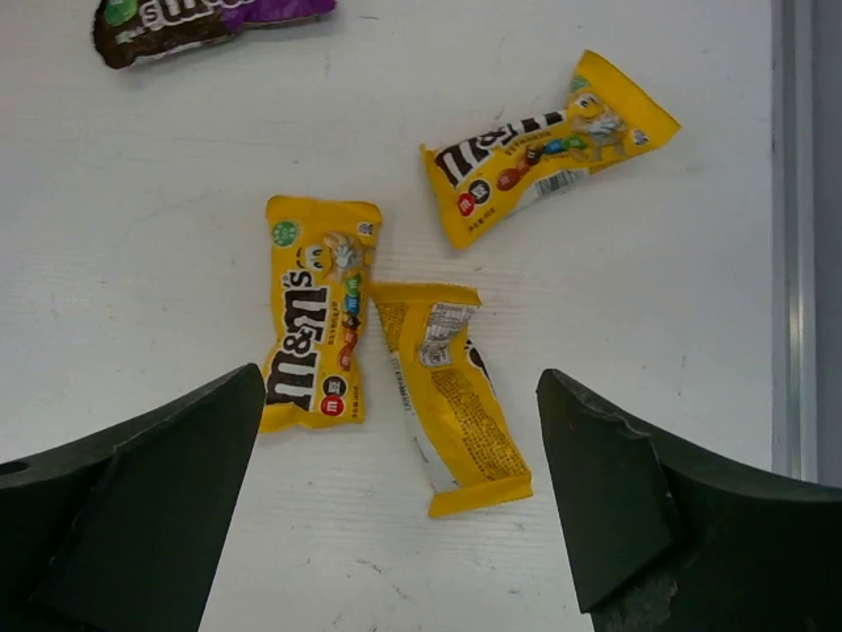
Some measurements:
Say whether the chip bag near [322, 240] is less than 9.1 cm from the pincer tips.
no

side-to-side offset of the packet near [487, 177] from fingertips
4.0 cm right

Along the direction of approach, how far does the packet near [487, 177] lie ahead of the tips?
14.8 cm

